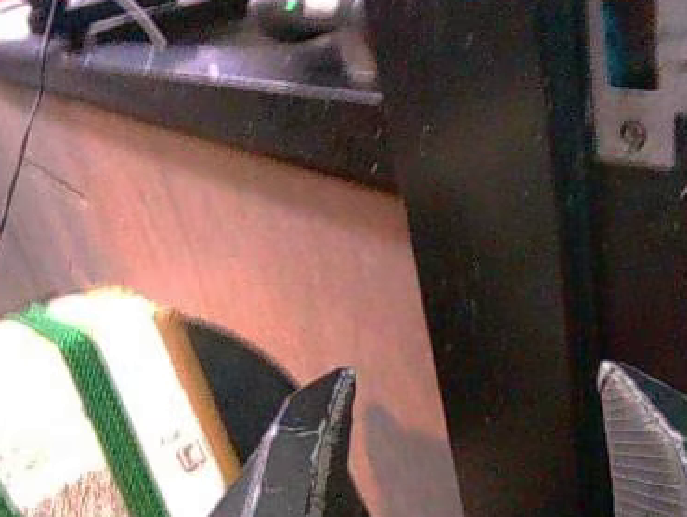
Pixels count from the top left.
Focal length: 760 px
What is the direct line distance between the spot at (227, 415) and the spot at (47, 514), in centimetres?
about 7.8 centimetres
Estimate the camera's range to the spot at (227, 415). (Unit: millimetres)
about 321 millimetres
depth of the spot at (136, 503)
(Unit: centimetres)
about 30.4 centimetres
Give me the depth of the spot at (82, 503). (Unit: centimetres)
about 29.7 centimetres
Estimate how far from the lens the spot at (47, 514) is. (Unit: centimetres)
about 29.2 centimetres
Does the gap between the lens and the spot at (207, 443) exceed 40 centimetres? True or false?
false
